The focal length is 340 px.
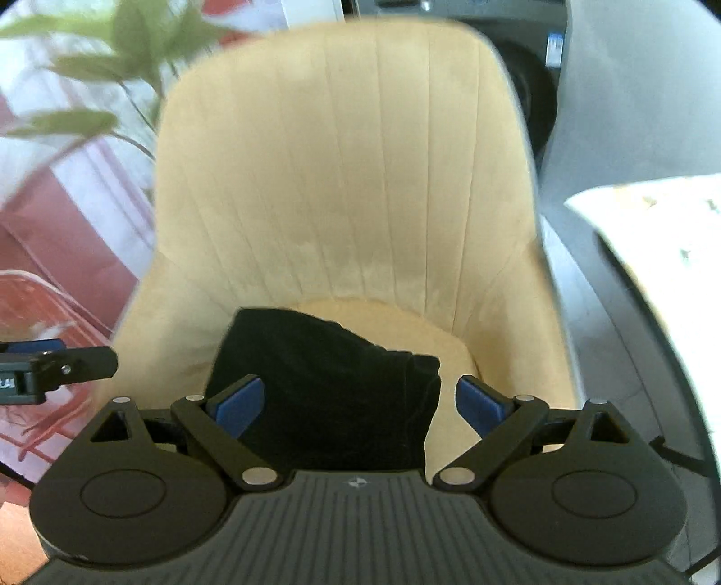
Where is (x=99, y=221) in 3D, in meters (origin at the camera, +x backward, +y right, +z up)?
(-0.352, -0.378, 0.124)

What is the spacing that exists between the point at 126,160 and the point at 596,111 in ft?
3.35

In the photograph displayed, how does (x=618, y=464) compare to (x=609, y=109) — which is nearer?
(x=618, y=464)

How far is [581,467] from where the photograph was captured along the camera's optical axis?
54mm

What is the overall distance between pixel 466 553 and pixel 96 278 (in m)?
0.55

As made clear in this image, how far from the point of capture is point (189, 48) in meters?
0.33

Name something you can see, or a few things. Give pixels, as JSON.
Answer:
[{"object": "plant", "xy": [99, 68]}, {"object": "pants", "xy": [325, 387]}, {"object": "chair", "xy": [343, 180]}]

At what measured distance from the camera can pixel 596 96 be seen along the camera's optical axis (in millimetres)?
588

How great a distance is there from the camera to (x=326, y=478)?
0.06 metres

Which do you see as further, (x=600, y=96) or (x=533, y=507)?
(x=600, y=96)

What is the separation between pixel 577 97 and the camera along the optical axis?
0.66 metres

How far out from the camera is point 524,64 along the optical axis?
0.71 m

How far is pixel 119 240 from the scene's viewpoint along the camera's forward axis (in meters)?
0.40

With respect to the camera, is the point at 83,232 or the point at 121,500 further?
the point at 83,232

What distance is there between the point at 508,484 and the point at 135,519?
6.8cm

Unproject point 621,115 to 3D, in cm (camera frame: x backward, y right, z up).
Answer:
(-53.5, 61.8, 47.0)

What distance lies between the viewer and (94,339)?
0.41 m

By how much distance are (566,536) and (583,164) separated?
39.56 inches
